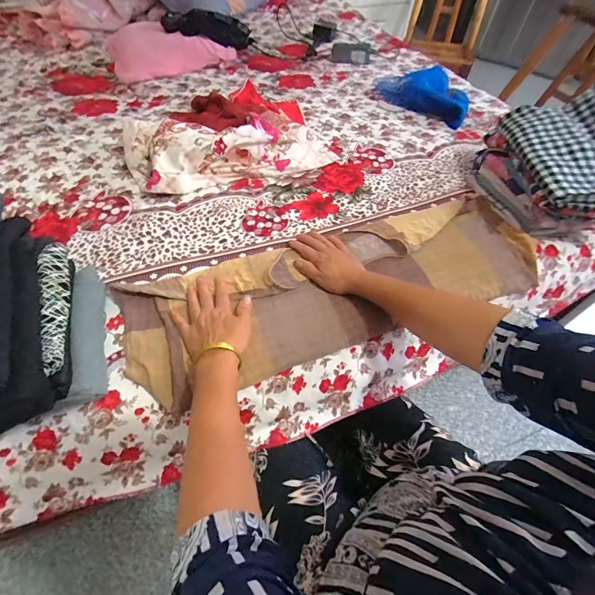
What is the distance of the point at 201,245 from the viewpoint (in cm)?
56.1

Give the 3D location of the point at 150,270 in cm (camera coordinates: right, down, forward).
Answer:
(-23.8, -4.4, 52.4)

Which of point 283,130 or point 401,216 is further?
point 283,130

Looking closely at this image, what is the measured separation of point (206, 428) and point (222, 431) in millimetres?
17

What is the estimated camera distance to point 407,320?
0.424m

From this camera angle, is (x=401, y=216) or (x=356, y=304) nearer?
(x=356, y=304)

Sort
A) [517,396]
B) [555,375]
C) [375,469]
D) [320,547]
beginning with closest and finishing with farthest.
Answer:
[555,375] < [517,396] < [320,547] < [375,469]

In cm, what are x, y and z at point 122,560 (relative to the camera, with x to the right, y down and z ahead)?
(-37.3, 56.1, 68.9)

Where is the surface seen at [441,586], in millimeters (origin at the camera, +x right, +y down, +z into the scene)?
(89, 178, 199)

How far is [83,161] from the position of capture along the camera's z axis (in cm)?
69.3

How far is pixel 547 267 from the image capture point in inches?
21.50

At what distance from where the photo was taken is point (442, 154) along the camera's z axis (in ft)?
2.425

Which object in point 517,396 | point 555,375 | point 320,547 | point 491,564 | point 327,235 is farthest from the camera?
point 327,235

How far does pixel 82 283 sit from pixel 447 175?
70.4 centimetres

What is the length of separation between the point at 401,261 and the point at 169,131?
20.32 inches

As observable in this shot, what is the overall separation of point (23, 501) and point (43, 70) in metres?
1.137

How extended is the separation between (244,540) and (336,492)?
0.234 metres

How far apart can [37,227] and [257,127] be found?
451 millimetres

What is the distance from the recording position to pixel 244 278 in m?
0.508

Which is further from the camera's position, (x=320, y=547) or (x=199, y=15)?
(x=199, y=15)

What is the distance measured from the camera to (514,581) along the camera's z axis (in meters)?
0.180

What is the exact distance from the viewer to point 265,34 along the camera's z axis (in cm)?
115.1

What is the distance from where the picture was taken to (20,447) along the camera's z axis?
1.229ft
